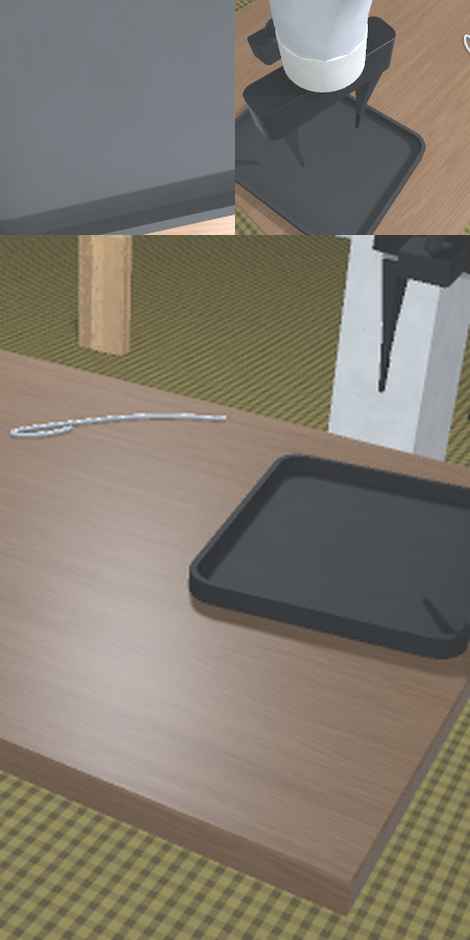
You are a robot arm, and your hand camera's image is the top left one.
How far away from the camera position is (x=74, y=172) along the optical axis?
289mm

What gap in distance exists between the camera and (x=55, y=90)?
271 mm

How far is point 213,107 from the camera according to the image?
28.3 cm

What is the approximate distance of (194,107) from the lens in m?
0.282

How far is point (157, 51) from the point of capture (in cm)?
26.9

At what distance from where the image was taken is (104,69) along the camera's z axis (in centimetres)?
27.0
